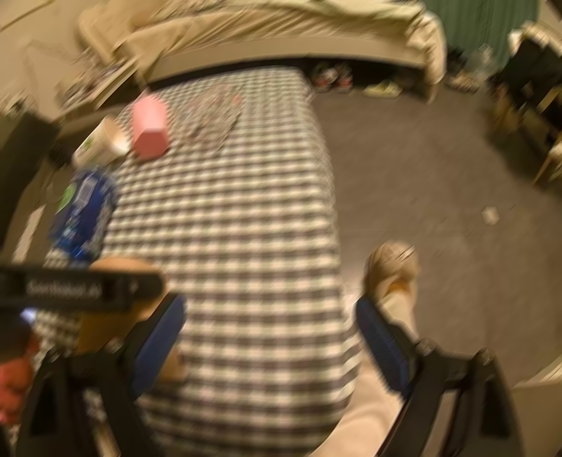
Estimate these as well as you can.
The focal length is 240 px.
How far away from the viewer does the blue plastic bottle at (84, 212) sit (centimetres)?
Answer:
Depth: 19.6 centimeters.
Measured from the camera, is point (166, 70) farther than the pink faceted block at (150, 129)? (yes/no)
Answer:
yes
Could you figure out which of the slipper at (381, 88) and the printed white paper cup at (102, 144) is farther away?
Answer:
The slipper lies farther out.
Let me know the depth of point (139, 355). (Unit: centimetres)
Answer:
Around 6.3 centimeters.
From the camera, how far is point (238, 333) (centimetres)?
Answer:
I'd estimate 17.8 centimeters.
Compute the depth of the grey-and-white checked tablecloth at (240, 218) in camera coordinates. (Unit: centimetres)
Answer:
23.3 centimeters.
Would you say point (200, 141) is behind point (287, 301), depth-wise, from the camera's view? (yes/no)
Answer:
yes
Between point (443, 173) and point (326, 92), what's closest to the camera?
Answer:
Point (443, 173), by the look of it.
